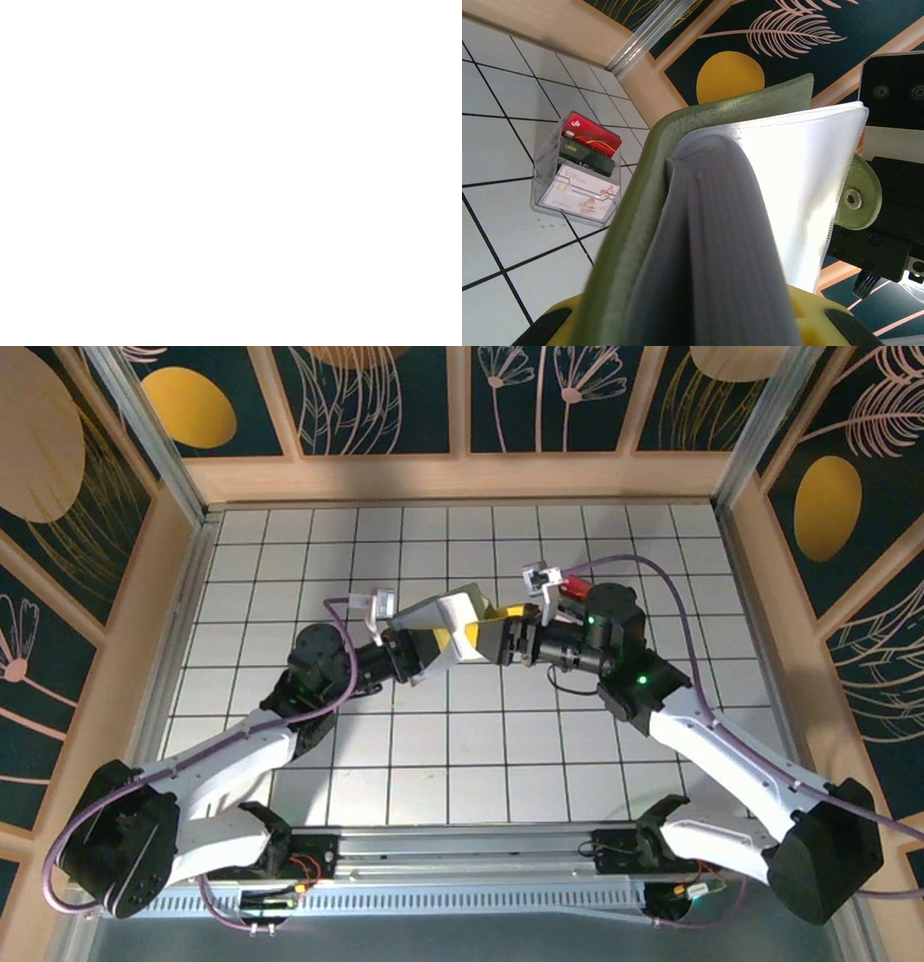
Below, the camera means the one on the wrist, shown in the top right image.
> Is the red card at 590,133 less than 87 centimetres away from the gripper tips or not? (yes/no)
yes
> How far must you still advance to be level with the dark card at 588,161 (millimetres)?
Still 293 millimetres.
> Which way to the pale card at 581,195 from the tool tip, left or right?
Confirmed: left.
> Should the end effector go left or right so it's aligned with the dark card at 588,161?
Left.
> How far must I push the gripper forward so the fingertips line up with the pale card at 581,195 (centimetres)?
Something like 25.5 centimetres.
